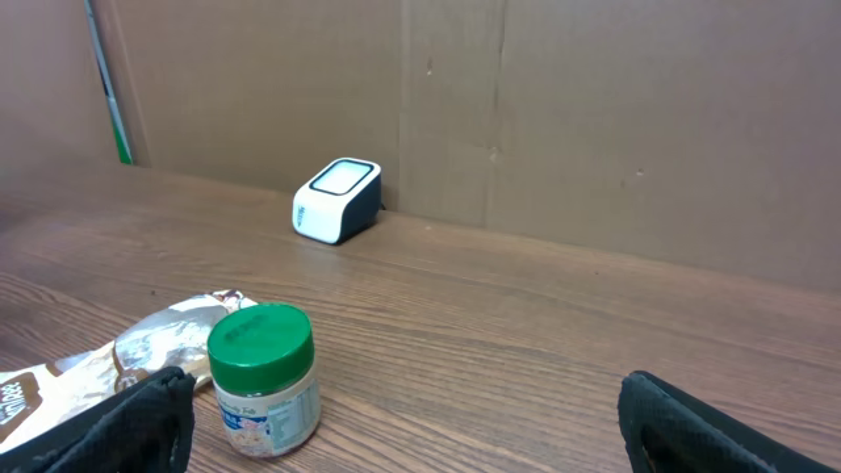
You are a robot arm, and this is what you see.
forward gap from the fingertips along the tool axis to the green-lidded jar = 0.14 metres.
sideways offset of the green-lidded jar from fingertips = Left by 0.10 metres.
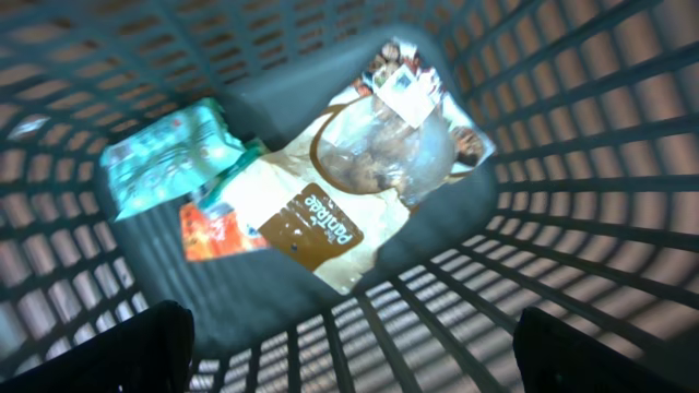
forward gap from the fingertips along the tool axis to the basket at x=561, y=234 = 0.17 metres.
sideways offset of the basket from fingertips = Right by 0.17 metres.
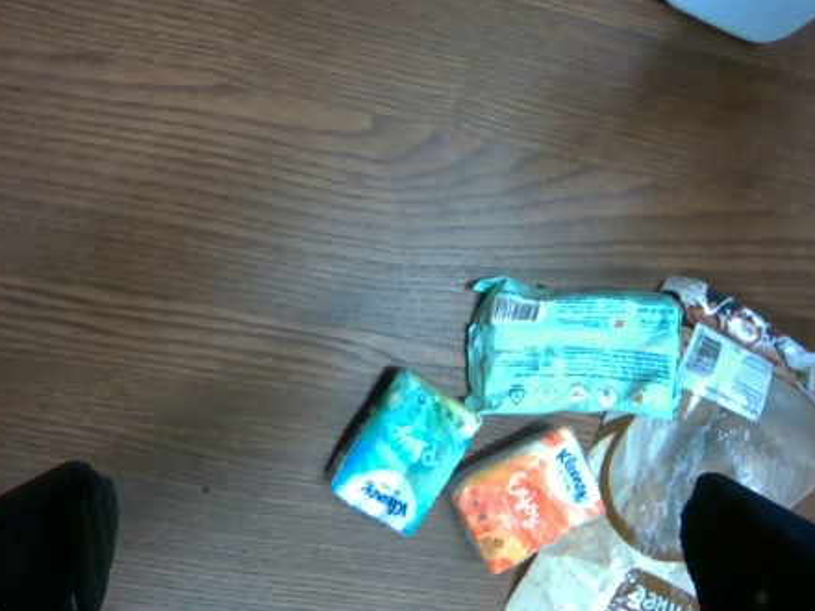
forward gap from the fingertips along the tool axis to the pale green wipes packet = 0.21 metres.
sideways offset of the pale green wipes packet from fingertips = Right by 0.10 metres.
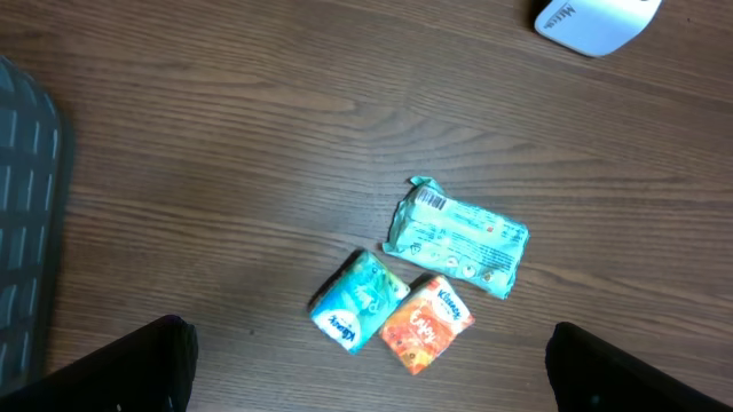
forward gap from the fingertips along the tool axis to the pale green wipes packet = 0.21 metres.
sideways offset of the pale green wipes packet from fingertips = Right by 0.08 metres.
